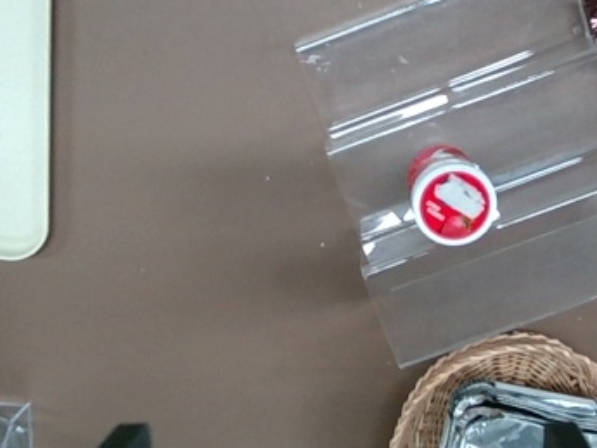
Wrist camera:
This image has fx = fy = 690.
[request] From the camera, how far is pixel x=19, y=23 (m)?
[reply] 0.590 m
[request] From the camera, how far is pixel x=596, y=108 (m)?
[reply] 0.550 m
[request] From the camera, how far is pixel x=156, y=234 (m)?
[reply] 0.628 m
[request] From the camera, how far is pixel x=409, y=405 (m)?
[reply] 0.600 m
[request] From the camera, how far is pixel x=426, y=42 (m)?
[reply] 0.546 m
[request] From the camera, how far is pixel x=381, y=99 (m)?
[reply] 0.566 m
